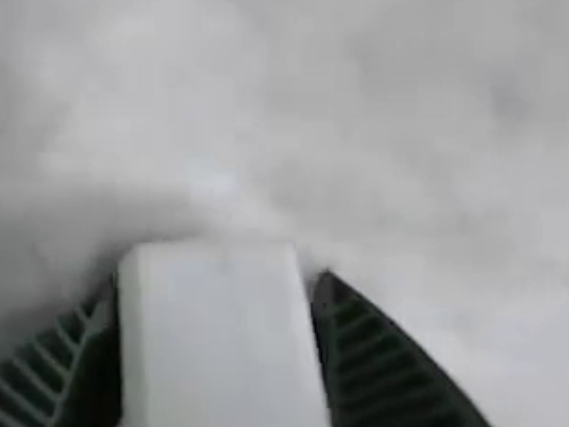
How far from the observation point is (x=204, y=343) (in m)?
0.108

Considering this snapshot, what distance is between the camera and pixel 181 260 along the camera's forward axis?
11.3cm

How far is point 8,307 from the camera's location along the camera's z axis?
5.05 inches

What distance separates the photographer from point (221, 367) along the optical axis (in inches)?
4.21

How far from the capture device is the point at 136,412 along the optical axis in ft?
0.341

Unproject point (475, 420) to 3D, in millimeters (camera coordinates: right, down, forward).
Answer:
(21, 23, 102)

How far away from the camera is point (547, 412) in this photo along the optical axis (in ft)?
0.547

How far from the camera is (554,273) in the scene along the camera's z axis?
5.66 inches

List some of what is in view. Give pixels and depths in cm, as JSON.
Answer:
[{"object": "white block", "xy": [211, 399], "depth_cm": 10.5}]

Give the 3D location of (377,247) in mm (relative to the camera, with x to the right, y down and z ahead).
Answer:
(14, 5, 134)

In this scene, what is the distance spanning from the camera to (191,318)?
10.9cm

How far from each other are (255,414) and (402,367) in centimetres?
1.9
